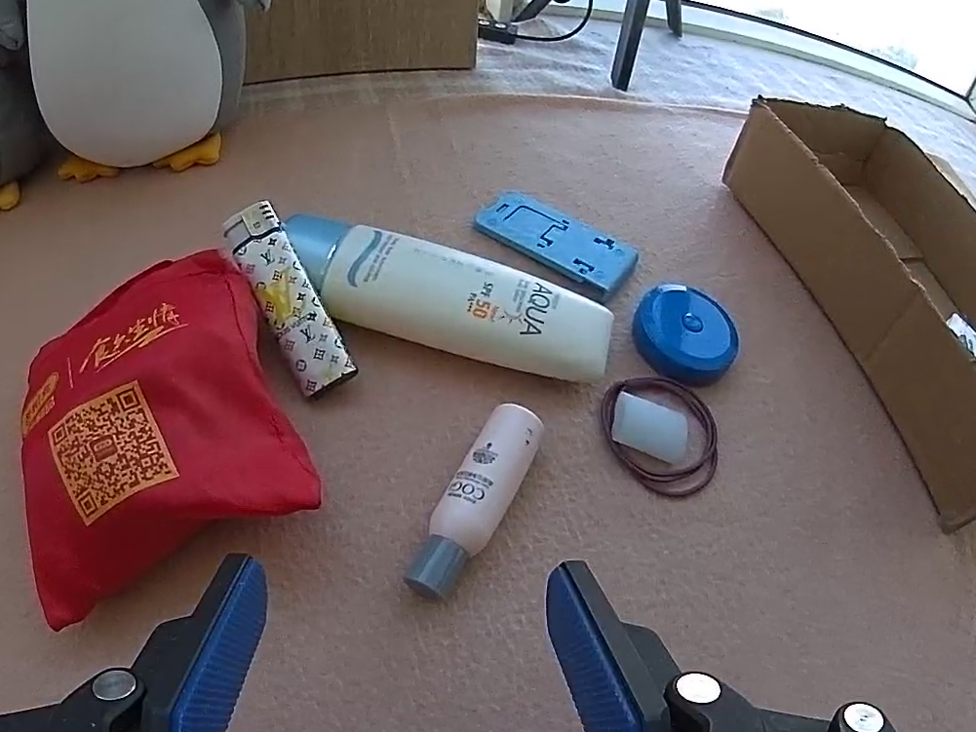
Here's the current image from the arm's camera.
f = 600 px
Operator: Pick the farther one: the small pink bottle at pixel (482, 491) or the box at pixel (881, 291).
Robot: the box
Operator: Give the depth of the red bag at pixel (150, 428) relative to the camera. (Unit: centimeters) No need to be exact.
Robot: 17 cm
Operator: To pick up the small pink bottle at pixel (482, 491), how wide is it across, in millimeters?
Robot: 21 mm
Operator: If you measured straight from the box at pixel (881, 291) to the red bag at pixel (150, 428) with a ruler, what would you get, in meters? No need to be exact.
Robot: 0.32 m
